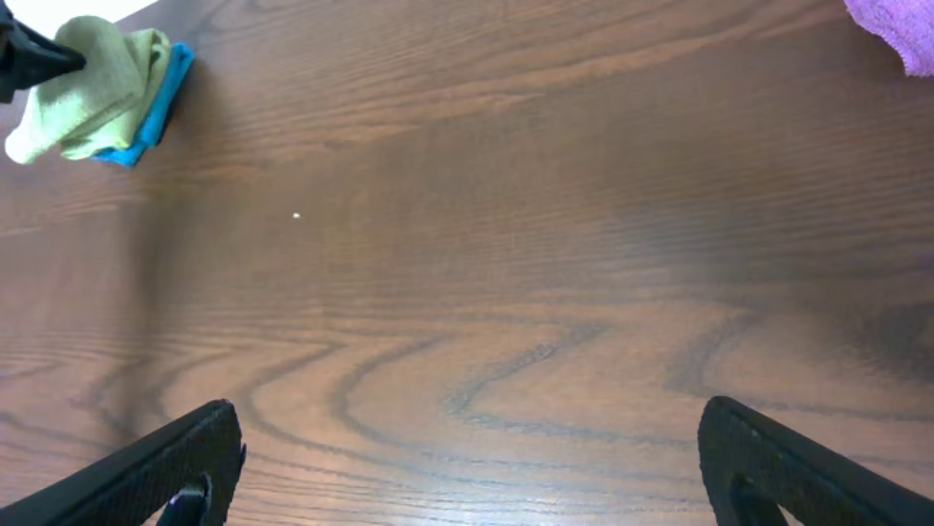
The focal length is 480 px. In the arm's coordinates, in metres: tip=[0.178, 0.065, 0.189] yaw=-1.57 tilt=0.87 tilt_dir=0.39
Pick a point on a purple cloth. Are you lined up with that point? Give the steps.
Purple cloth: at (907, 37)
Where the gripper would land if lowered straight down: (612, 438)
Gap right in the picture: about 0.178 m
Gap up in the picture: about 0.203 m
Picture right, in the arm's axes = (cos(yaw), sin(yaw)) = (cos(-1.57), sin(-1.57)) = (0.001, -1.000)
Picture up, in the arm's axes = (-sin(yaw), cos(yaw)) = (1.000, 0.001)
Move = gap right * picture right + gap up * picture up = 0.178 * (0.001, -1.000) + 0.203 * (1.000, 0.001) = (0.203, -0.178) m
Goal = tip + move = (0.178, 0.065) + (0.203, -0.178) = (0.381, -0.113) m
Length of the move = sqrt(0.203^2 + (-0.178)^2) = 0.270 m
Lined up (within 0.02 m)? 0.270 >= 0.02, so no
